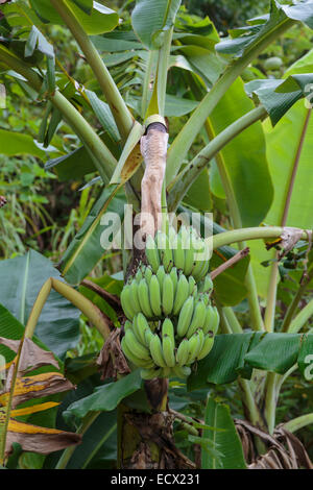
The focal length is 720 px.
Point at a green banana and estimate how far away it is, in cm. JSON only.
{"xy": [187, 251], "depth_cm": 200.0}
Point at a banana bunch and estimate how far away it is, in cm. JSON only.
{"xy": [169, 307], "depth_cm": 195.3}
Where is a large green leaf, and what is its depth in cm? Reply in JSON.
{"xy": [243, 158], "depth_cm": 287.1}
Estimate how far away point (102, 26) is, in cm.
240.2
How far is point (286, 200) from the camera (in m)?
3.024
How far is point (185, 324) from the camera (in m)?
1.950
